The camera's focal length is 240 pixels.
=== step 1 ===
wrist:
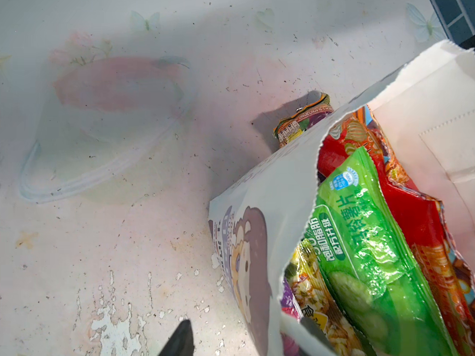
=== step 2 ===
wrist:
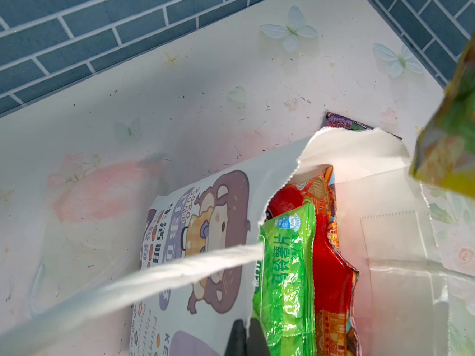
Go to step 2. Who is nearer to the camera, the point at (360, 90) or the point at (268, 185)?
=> The point at (268, 185).
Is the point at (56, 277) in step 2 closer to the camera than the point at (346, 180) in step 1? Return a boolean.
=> False
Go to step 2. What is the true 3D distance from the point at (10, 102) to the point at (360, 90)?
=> Around 0.630 m.
